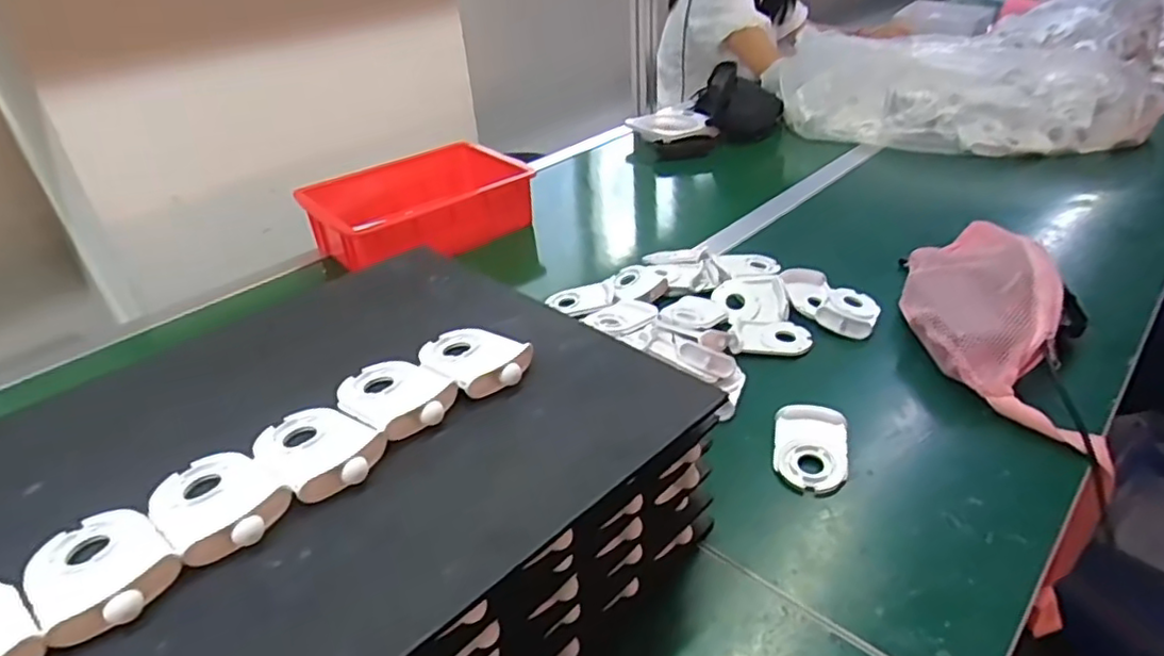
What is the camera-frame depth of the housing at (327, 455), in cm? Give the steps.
Edge pixels: (287, 415), (358, 484)
True size parallel to the image plane ≈ 6.0 cm
Apparent size = √((358 − 287)² + (484 − 415)²) = 99 px
Focal length ≈ 670 px
Distance = focal length × true size ÷ apparent size = 670 × 6.0 ÷ 99 = 40.6 cm
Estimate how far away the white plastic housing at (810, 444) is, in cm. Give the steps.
Edge pixels: (812, 404), (812, 494)
True size parallel to the image plane ≈ 7.6 cm
Apparent size = 494 − 404 = 90 px
Distance = focal length × true size ÷ apparent size = 670 × 7.6 ÷ 90 = 56.6 cm
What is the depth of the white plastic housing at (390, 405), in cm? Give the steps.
Edge pixels: (336, 397), (457, 397)
True size parallel to the image plane ≈ 8.0 cm
Apparent size = 457 − 336 = 121 px
Distance = focal length × true size ÷ apparent size = 670 × 8.0 ÷ 121 = 44.3 cm
